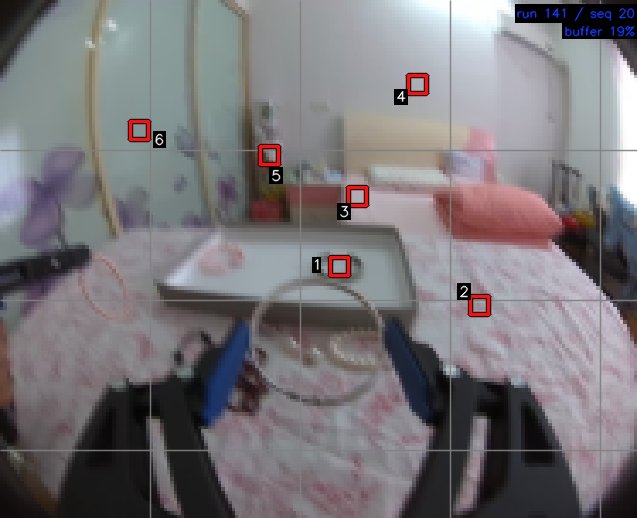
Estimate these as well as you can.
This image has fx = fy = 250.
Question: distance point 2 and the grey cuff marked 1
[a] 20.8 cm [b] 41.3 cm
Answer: [a] 20.8 cm

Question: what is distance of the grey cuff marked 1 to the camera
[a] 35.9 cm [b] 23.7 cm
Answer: [a] 35.9 cm

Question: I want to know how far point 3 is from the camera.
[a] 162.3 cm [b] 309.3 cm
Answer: [a] 162.3 cm

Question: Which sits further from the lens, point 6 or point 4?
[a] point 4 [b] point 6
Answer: [a] point 4

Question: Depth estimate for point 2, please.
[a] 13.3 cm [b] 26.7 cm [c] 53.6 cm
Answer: [b] 26.7 cm

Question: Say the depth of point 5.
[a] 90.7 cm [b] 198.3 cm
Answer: [b] 198.3 cm

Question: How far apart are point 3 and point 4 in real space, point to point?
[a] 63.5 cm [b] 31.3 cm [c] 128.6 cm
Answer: [c] 128.6 cm

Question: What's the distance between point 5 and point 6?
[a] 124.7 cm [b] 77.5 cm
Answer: [a] 124.7 cm

